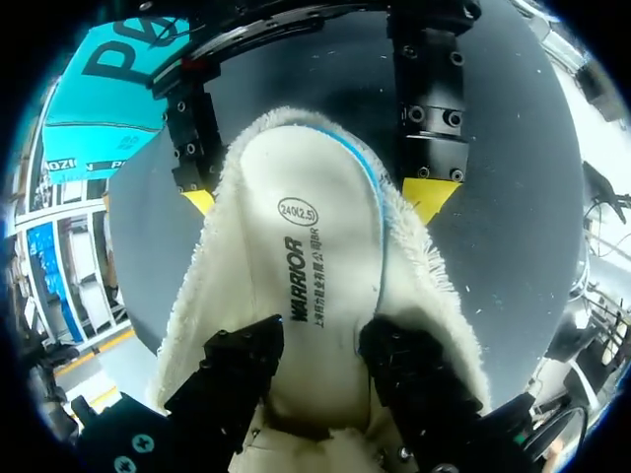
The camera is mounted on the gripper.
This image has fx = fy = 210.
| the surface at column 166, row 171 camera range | 15 cm |
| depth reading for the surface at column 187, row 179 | 8 cm |
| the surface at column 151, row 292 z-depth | 18 cm |
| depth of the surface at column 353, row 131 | 11 cm |
